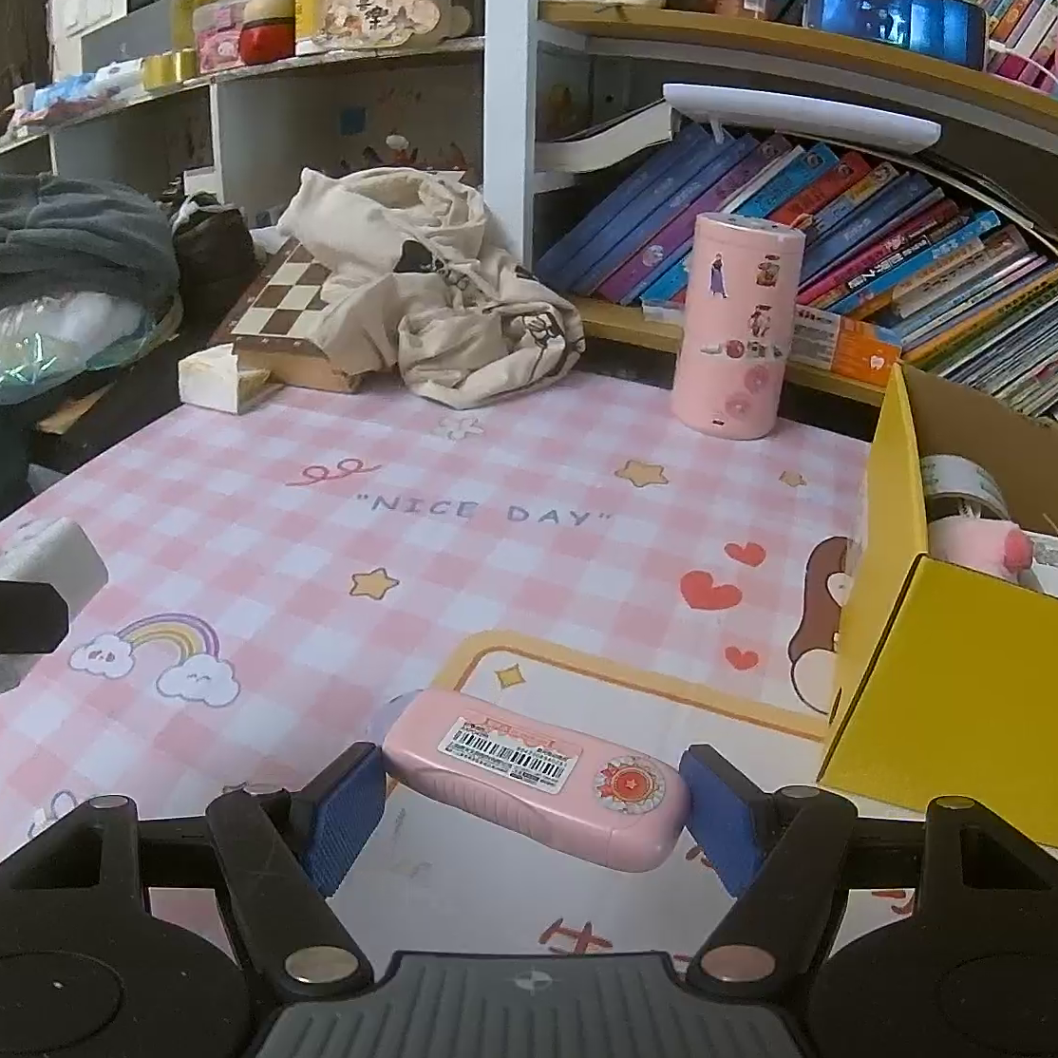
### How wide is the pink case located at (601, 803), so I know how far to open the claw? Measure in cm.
2.3 centimetres.

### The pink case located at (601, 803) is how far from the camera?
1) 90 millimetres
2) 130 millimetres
2

